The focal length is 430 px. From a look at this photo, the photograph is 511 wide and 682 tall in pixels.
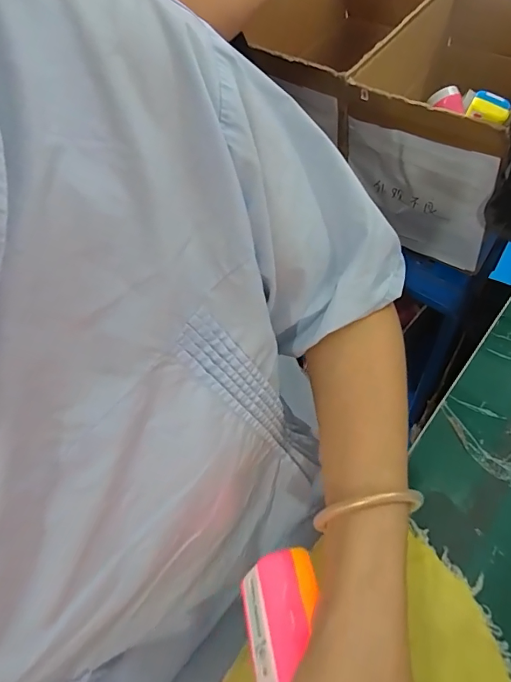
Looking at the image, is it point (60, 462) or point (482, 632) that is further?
point (482, 632)

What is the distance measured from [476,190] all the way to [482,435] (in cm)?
30.2

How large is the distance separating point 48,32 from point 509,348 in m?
0.388

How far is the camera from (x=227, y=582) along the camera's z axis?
385 mm

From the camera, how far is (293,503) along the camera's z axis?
374mm

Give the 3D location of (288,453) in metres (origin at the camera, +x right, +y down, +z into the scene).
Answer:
(0.032, 0.080, 0.352)

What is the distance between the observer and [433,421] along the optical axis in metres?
0.351

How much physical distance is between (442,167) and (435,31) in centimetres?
31.0

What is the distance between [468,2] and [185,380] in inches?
30.33

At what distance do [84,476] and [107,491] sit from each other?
18 mm

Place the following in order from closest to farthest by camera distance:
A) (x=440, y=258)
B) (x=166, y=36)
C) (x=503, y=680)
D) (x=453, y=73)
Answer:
(x=166, y=36) < (x=503, y=680) < (x=440, y=258) < (x=453, y=73)

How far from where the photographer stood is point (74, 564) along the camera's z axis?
235 millimetres

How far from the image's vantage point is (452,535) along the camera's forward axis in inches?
12.33

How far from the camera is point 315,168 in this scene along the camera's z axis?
25.3 centimetres

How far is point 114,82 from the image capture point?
0.537ft

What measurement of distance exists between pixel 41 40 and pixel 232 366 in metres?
0.161

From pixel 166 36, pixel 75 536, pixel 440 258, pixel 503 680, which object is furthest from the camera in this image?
pixel 440 258

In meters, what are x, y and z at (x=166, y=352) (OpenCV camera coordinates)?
(-0.037, 0.001, 0.213)

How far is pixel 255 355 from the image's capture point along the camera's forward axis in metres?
0.252

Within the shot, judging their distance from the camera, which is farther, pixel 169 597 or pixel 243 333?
pixel 169 597

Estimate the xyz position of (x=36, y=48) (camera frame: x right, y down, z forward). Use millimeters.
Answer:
(-74, -103, 150)

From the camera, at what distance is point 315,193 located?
0.255 m

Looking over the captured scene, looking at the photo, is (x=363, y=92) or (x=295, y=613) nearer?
(x=295, y=613)
